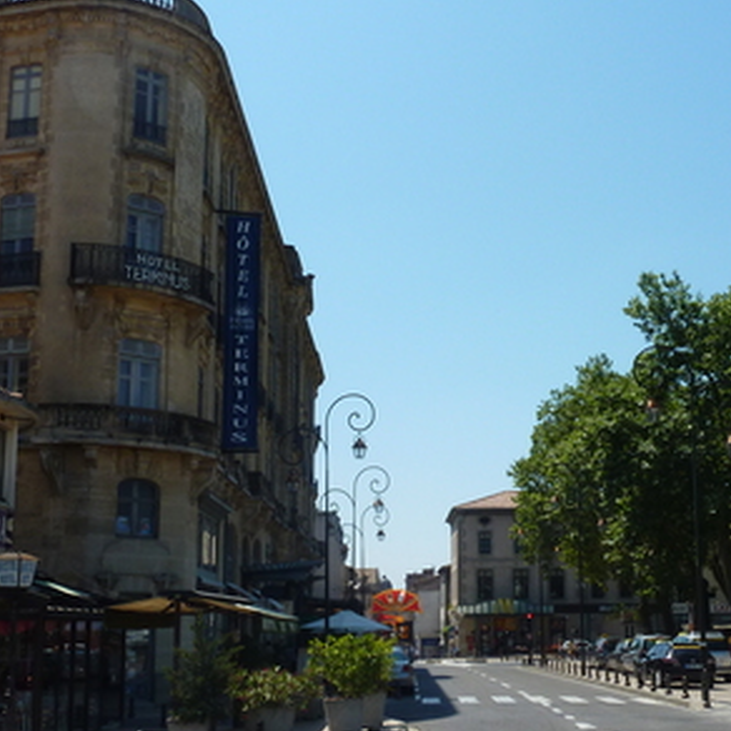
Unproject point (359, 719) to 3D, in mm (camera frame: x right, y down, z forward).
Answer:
(-133, 6925, 21801)

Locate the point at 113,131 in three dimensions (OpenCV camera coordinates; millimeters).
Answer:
(-7121, -6592, 33695)

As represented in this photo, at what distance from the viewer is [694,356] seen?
166 feet

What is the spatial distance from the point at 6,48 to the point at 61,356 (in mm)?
9677

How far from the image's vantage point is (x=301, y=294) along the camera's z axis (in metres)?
61.2

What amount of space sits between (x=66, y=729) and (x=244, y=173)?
2604 centimetres

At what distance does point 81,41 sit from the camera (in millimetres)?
34288

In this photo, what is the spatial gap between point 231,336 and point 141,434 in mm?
5415

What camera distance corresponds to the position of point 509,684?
46.1m

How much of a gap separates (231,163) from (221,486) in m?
12.1

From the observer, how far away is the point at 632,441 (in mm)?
50531

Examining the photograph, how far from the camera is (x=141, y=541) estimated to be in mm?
31366

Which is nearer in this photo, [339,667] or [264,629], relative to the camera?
[339,667]

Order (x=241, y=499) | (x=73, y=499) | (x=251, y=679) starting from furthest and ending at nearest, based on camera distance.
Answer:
(x=241, y=499)
(x=73, y=499)
(x=251, y=679)

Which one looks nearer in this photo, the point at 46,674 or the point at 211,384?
the point at 46,674

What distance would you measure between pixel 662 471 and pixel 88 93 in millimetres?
28715

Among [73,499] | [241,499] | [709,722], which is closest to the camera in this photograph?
[709,722]

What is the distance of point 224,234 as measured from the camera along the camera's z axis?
38451mm

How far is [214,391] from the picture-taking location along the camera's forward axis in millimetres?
36334

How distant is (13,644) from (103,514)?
11.0 meters

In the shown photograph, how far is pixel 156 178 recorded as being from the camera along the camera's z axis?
34.1 metres

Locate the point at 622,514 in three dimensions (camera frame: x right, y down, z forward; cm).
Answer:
(1153, 668, 5028)

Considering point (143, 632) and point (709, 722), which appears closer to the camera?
point (709, 722)
